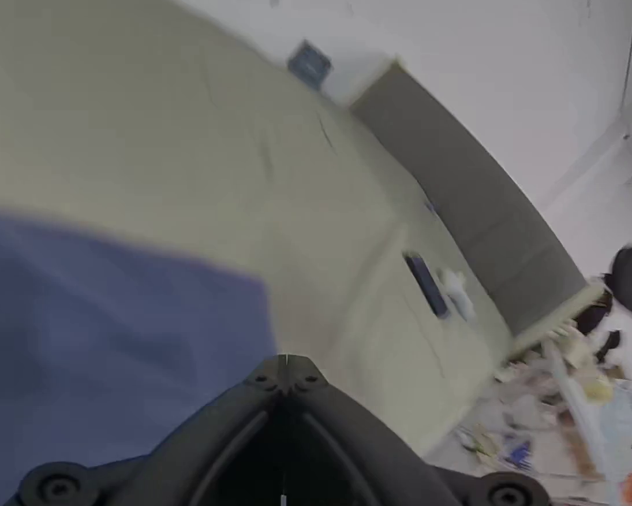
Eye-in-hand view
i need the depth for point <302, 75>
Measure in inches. Point <302, 75> sits about 47.8 inches away.
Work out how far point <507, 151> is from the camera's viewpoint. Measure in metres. Roughly 2.297 metres from the viewpoint.
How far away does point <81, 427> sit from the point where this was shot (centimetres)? Around 13.5 centimetres.
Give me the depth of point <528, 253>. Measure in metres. The camera is 0.844 metres from point <528, 253>.
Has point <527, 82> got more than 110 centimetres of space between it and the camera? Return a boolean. true
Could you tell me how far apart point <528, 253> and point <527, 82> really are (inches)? That's roughly 68.3 inches.
